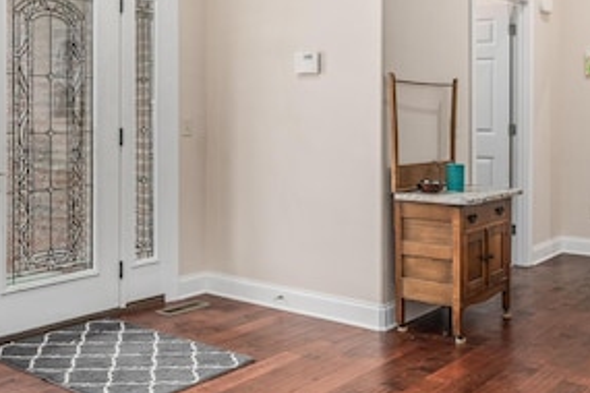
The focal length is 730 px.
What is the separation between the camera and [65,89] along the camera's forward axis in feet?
13.2

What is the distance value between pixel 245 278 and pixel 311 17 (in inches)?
67.3

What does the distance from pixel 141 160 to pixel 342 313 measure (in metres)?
1.51

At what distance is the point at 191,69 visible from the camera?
4725 millimetres

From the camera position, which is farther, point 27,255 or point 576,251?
point 576,251

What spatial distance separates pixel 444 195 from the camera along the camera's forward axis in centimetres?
396

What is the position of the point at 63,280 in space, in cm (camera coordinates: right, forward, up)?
(-128, 413, -45)

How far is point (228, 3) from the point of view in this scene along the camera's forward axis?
4.64m

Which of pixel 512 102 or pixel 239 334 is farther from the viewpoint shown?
pixel 512 102

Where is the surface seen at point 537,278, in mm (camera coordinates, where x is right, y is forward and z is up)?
(1729, 5290, -566)

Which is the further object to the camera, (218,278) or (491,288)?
(218,278)

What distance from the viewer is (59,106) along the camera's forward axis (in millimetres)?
4001

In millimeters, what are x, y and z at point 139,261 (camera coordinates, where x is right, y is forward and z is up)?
(-945, 4532, -381)

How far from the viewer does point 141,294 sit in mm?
4566

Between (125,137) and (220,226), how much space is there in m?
0.93

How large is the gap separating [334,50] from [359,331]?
156cm

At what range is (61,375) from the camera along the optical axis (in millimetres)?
3433

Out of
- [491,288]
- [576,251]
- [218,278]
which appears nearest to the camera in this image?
[491,288]

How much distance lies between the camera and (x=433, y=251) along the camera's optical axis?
391 centimetres

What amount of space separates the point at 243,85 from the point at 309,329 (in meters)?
1.58

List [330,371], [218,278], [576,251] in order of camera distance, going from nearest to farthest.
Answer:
[330,371], [218,278], [576,251]

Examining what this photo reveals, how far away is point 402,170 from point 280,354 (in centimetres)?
121

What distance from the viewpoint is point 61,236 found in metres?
4.10
